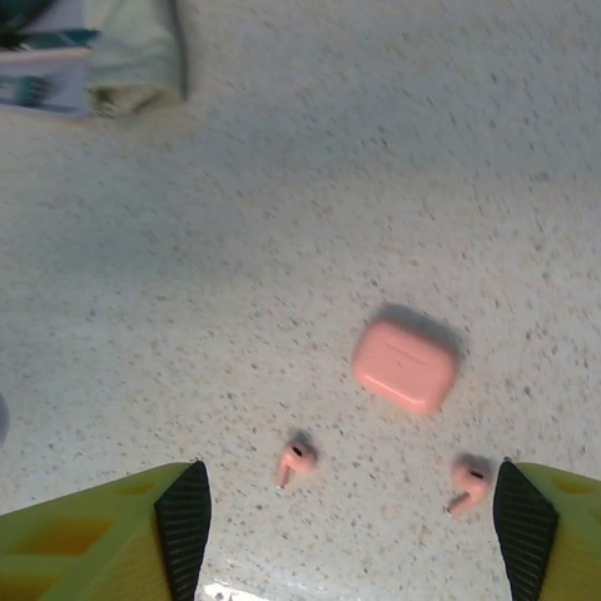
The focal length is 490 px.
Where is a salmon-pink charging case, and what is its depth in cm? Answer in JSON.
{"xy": [401, 366], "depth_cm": 28.1}
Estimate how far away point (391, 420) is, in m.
0.299
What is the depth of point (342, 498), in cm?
30.0
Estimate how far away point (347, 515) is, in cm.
29.7
